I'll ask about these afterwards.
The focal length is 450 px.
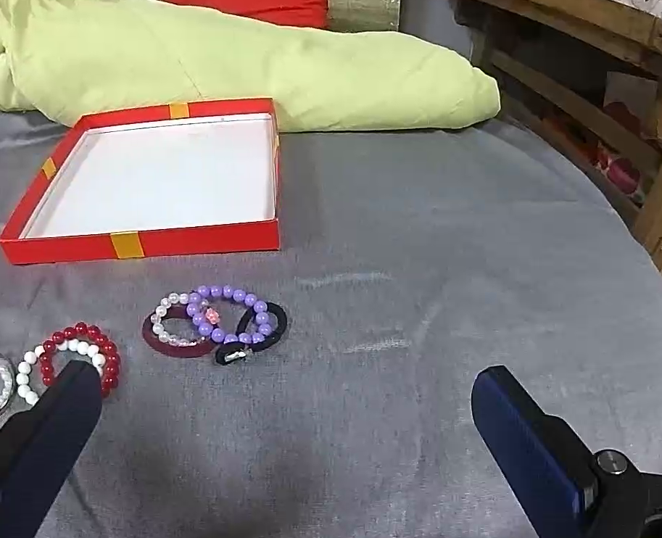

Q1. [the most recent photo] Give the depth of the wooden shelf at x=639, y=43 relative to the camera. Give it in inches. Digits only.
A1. 15.0

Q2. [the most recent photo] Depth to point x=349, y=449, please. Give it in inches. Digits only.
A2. 10.0

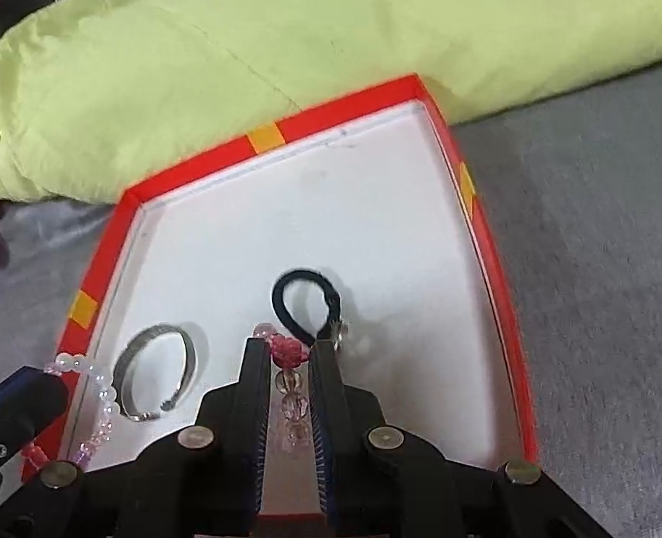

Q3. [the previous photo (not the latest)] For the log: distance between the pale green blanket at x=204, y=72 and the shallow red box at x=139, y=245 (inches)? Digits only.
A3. 11.4

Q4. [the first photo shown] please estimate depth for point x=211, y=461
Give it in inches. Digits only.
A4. 9.3

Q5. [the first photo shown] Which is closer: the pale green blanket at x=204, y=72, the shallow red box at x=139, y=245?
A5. shallow red box

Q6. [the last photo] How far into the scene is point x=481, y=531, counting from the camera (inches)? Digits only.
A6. 2.8

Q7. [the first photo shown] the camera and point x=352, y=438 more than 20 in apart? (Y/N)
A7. N.

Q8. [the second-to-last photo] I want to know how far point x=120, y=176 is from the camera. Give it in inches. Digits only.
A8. 17.5

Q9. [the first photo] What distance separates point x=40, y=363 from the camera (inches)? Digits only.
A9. 10.0

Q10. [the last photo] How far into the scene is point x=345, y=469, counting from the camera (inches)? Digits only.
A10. 3.1

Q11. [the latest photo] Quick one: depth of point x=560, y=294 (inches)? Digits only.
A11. 7.5

